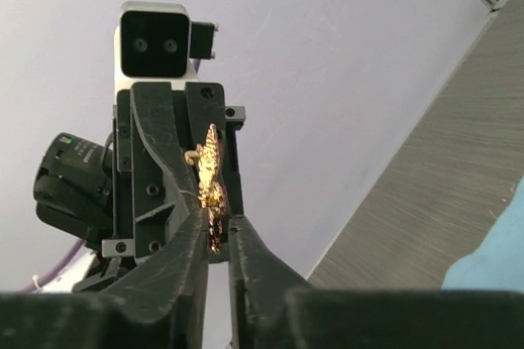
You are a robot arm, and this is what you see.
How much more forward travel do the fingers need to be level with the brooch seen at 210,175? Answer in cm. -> 2.8 centimeters.
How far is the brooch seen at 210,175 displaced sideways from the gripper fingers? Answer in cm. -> 0.3 centimeters left.
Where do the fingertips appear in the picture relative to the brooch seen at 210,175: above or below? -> Below.
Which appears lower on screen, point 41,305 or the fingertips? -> Point 41,305.
